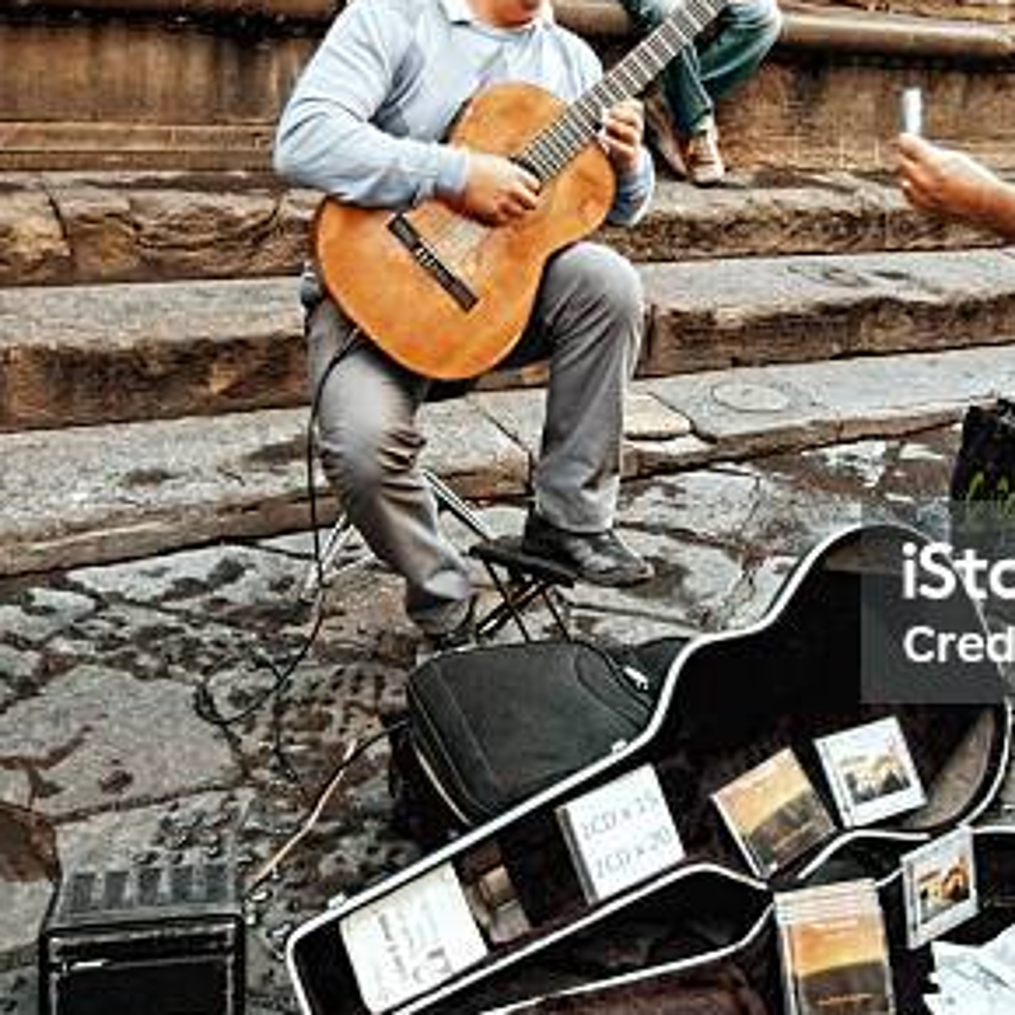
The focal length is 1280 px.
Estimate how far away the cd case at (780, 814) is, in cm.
226.6
